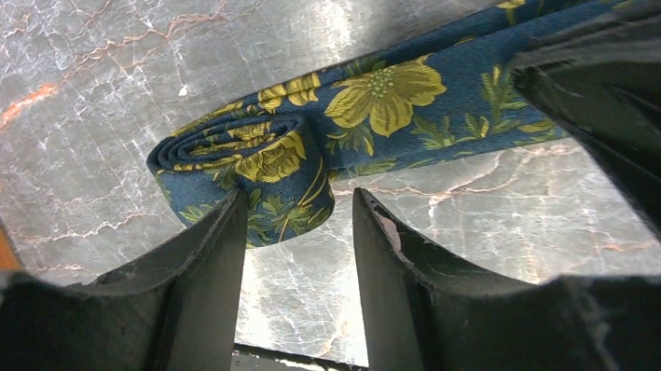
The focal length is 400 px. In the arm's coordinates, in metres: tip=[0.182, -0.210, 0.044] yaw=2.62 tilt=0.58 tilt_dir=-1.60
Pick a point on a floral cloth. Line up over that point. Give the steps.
Floral cloth: pixel (417, 105)
Going straight down, the gripper lands at: (298, 198)
Gap right in the picture ≈ 0.038 m
Gap up in the picture ≈ 0.034 m
Picture right, in the arm's axes = (cos(yaw), sin(yaw)) = (cos(2.62), sin(2.62)) = (-0.867, 0.498)
Picture up, in the arm's axes = (-sin(yaw), cos(yaw)) = (-0.498, -0.867)
Move = gap right · picture right + gap up · picture up = 0.038 · (-0.867, 0.498) + 0.034 · (-0.498, -0.867) = (-0.050, -0.011) m
Target = tip + move = (0.182, -0.210) + (-0.050, -0.011) = (0.132, -0.221) m
Length of the move = √((-0.050)² + (-0.011)²) = 0.051 m
Lined up to begin with (within 0.02 m)? 0.051 ≥ 0.02, so no
